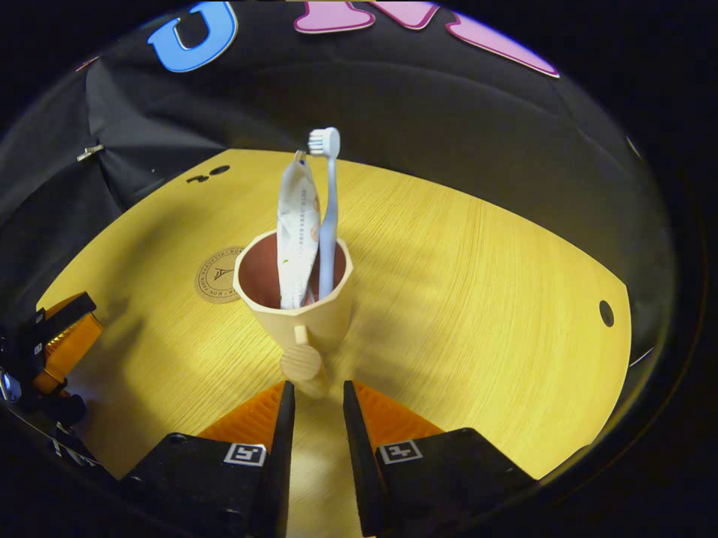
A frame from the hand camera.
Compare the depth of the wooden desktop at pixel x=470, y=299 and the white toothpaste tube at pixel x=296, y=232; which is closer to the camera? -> white toothpaste tube
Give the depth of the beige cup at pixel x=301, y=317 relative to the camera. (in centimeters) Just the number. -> 12.8
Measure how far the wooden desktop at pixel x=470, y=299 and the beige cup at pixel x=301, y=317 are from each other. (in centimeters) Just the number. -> 18.7
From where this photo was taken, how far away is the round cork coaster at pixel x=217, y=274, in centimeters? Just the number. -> 25.3
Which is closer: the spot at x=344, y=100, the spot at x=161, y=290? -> spot at x=161, y=290
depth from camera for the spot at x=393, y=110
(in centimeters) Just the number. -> 28.3
